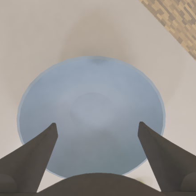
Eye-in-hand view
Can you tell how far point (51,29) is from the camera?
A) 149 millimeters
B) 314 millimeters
A

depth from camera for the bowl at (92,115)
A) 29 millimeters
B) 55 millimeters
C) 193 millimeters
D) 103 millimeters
C

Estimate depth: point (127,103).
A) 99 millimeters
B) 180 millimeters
B

